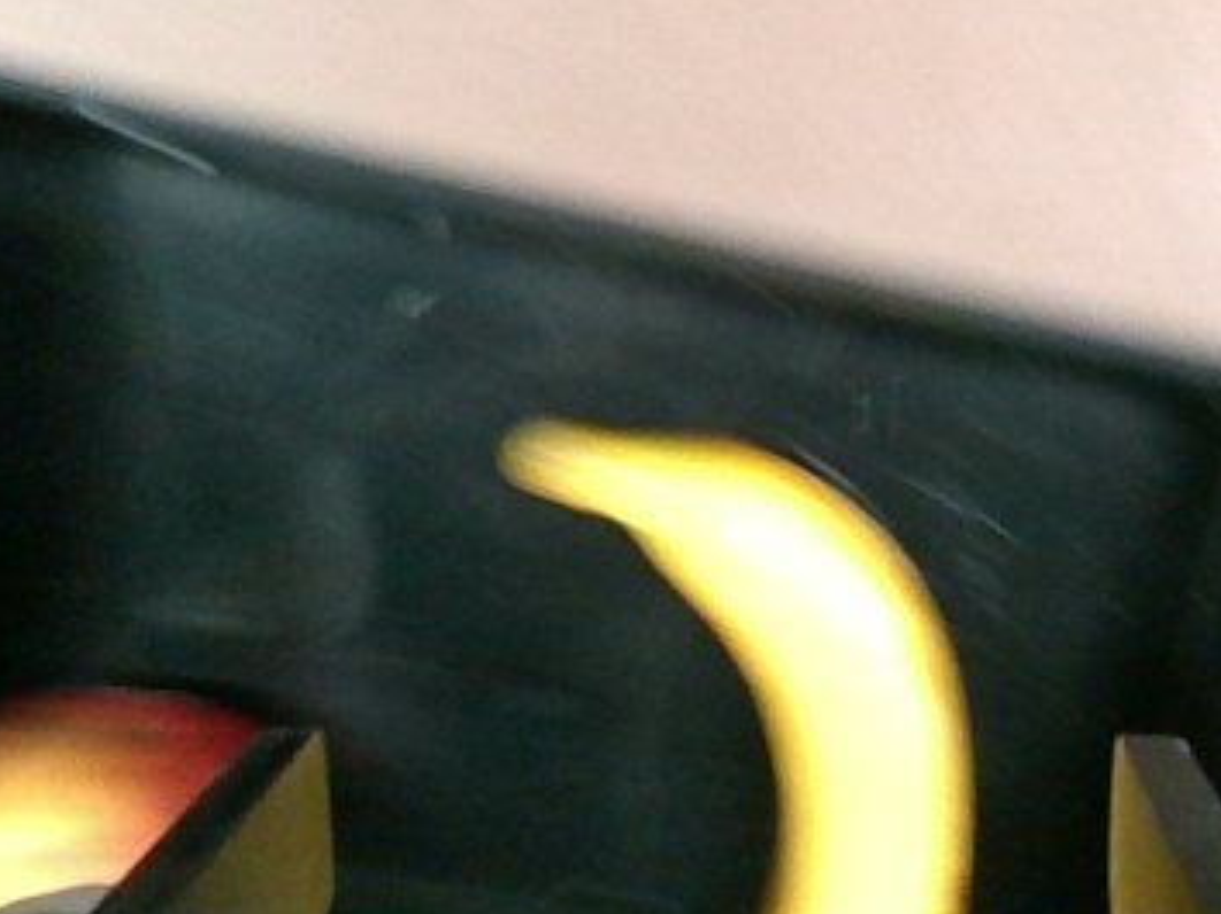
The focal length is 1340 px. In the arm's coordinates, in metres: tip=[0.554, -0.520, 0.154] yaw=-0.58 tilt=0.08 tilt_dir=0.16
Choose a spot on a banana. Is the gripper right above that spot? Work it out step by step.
Banana: at (829, 619)
Going straight down, the gripper lands at: (724, 555)
Gap right in the image ≈ 0.024 m
Gap up in the image ≈ -0.014 m
Image right, in the arm's axes = (cos(yaw), sin(yaw)) = (cos(-0.58), sin(-0.58)) = (0.836, -0.548)
Image up, in the arm's axes = (-sin(yaw), cos(yaw)) = (0.548, 0.836)
Move = gap right × image right + gap up × image up = 0.024 × (0.836, -0.548) + (-0.014) × (0.548, 0.836) = (0.012, -0.025) m
Target = tip + move = (0.554, -0.520) + (0.012, -0.025) = (0.566, -0.545) m
Distance to move = √(0.012² + (-0.025)²) = 0.028 m
Lined up (within 0.02 m)? 0.028 ≥ 0.02, so no
